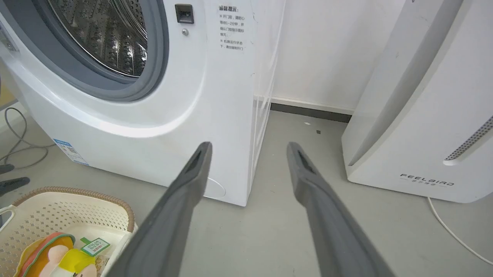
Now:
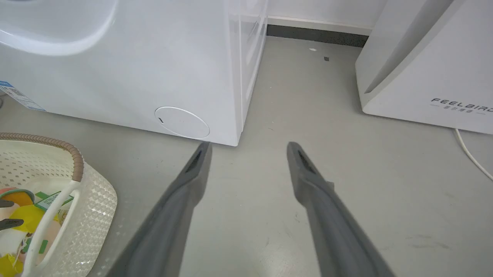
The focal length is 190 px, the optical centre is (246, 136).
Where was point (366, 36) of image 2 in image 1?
[350, 115]
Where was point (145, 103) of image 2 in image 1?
[179, 170]
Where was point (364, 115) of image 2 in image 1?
[350, 183]
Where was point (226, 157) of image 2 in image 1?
[235, 215]
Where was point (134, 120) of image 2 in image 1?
[165, 180]
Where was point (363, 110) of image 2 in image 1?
[349, 179]
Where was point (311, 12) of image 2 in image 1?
[305, 97]
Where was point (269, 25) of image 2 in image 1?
[272, 103]
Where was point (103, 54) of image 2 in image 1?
[161, 140]
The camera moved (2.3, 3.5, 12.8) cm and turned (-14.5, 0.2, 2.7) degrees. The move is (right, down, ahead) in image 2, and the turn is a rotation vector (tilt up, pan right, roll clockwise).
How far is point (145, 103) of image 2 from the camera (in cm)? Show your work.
Same point in image 1: (179, 170)
Lens distortion: small
With the camera's turn undone = (179, 170) rotated by (14.5, -0.2, -2.7) degrees = (180, 125)
Shift in x = 180 − 145 = 35 px
Pixels from centre = 180 − 246 = -66 px
Depth = (focal length × move right − pixels from centre × move ahead) / shift = (190 × 2.3 − (-66) × 12.8) / 35 = (437 − (-844.8)) / 35 = 1281.8 / 35 = 36.6 cm
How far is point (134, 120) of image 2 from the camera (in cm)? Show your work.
Same point in image 1: (165, 180)
Lens distortion: small
With the camera's turn undone = (165, 180) rotated by (14.5, -0.2, -2.7) degrees = (167, 135)
Shift in x = 167 − 134 = 33 px
Pixels from centre = 167 − 246 = -79 px
Depth = (focal length × move right − pixels from centre × move ahead) / shift = (190 × 2.3 − (-79) × 12.8) / 33 = (437 − (-1011.2)) / 33 = 1448.2 / 33 = 43.9 cm
